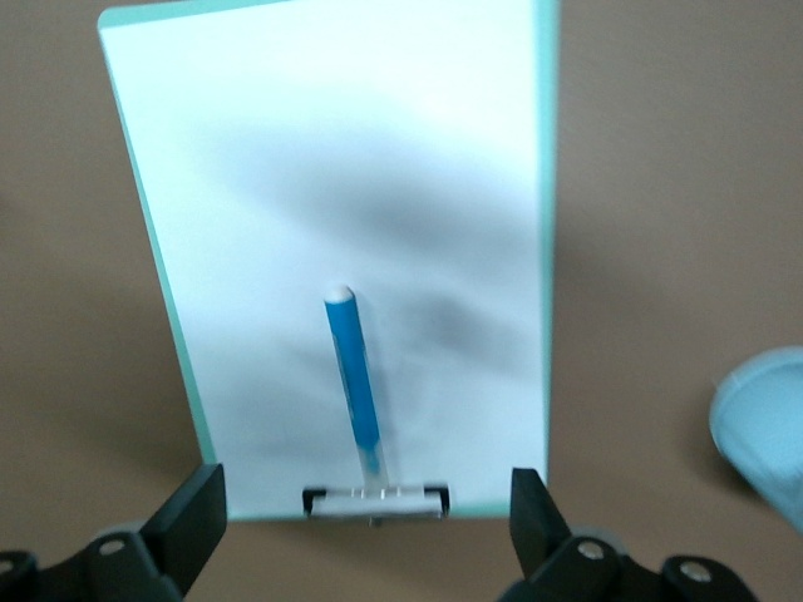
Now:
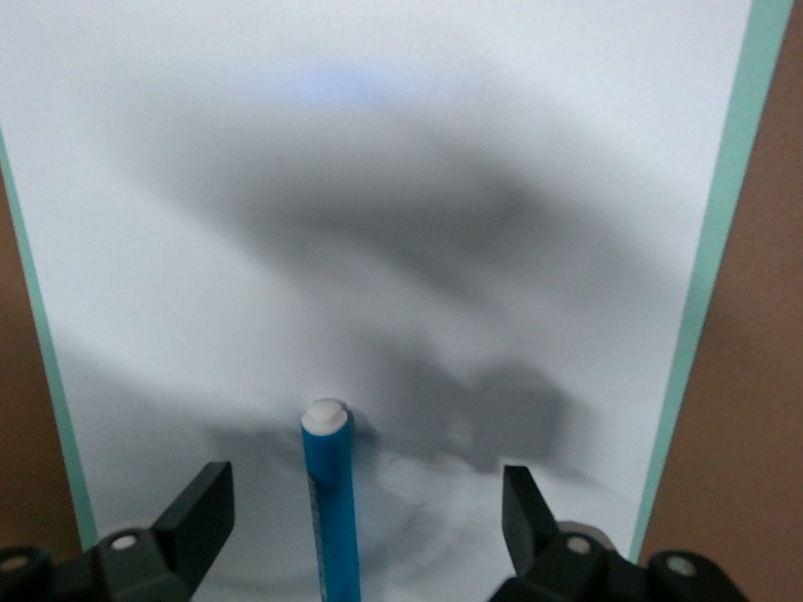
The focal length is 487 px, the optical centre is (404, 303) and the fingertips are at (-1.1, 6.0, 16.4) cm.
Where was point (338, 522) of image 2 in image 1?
[355, 364]
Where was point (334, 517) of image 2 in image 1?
[352, 361]
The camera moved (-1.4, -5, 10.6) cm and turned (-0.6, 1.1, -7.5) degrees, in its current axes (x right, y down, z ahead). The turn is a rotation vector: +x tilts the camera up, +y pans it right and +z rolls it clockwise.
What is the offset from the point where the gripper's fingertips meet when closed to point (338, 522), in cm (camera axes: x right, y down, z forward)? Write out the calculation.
Match in image 1: (355, 364)
Lens distortion: small
Without the rotation = (355, 364) rotated by (0.6, -1.1, 7.5) degrees = (338, 351)
Shift in y = 351 - 522 = -171 px
Pixels from centre = 351 - 303 = 48 px
Depth = (focal length * move down - pixels from centre * move ahead) / shift = (487 * (-5) - 48 * 10.6) / (-171) = (-2435 - 508.8) / (-171) = -2943.8 / (-171) = 17.2 cm
Right of the camera = (x - centre x) * depth / focal length = (338 - 404) * 17.2 / 487 = -2.3 cm
Down from the camera = (y - centre y) * depth / focal length = (522 - 303) * 17.2 / 487 = 7.7 cm
From the fingertips = (right, down, depth) - fingertips = (-2.3, 7.7, 17.2) - (-1.1, 6.0, 16.4) = (-1.2, 1.7, 0.8) cm
Would closing now pinch that exact spot? no
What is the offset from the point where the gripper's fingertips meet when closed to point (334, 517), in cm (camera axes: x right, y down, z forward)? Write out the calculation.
Match in image 1: (352, 361)
Lens distortion: small
Without the rotation = (352, 361) rotated by (0.6, -1.1, 7.5) degrees = (336, 348)
Shift in y = 348 - 517 = -169 px
Pixels from centre = 348 - 303 = 45 px
Depth = (focal length * move down - pixels from centre * move ahead) / shift = (487 * (-5) - 45 * 10.6) / (-169) = (-2435 - 477) / (-169) = -2912 / (-169) = 17.2 cm
Right of the camera = (x - centre x) * depth / focal length = (334 - 404) * 17.2 / 487 = -2.5 cm
Down from the camera = (y - centre y) * depth / focal length = (517 - 303) * 17.2 / 487 = 7.6 cm
From the fingertips = (right, down, depth) - fingertips = (-2.5, 7.6, 17.2) - (-1.1, 6.0, 16.4) = (-1.4, 1.6, 0.8) cm
Would closing now pinch that exact spot? maybe
